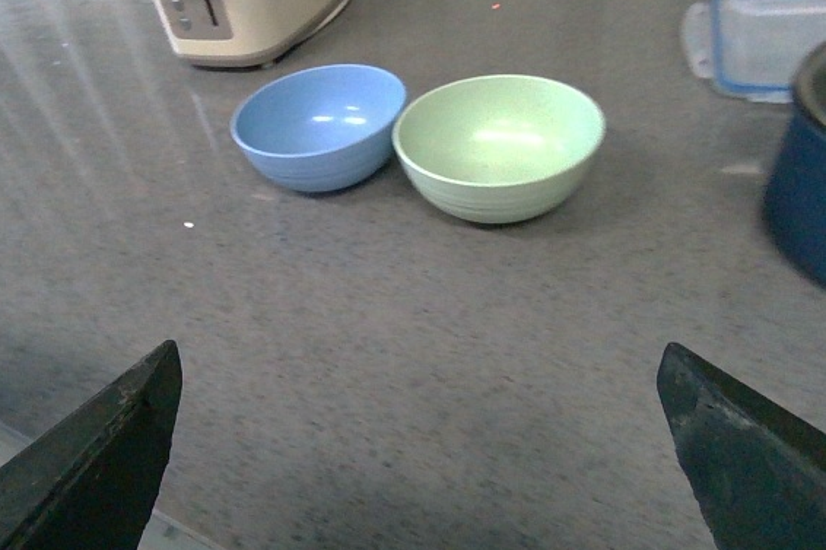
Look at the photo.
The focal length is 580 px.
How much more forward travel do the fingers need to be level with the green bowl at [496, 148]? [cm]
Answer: Roughly 32.5 centimetres.
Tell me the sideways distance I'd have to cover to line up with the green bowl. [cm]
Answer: 9.2 centimetres to the right.
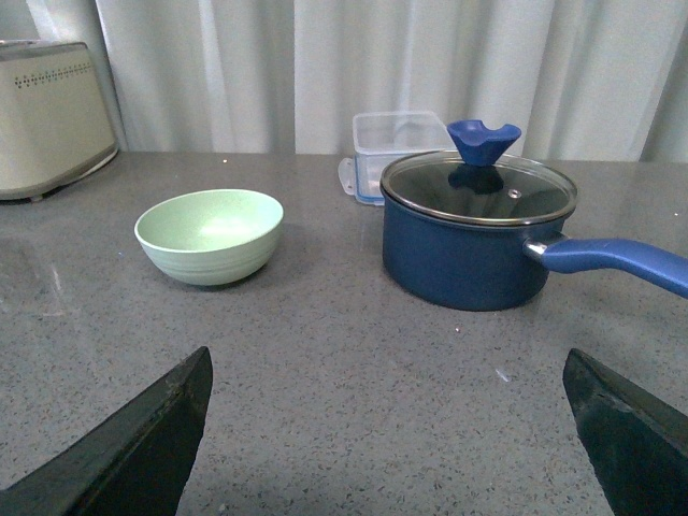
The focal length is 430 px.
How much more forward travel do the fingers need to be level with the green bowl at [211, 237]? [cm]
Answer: Roughly 32.6 centimetres.
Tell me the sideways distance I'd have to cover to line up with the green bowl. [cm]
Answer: 14.9 centimetres to the left.
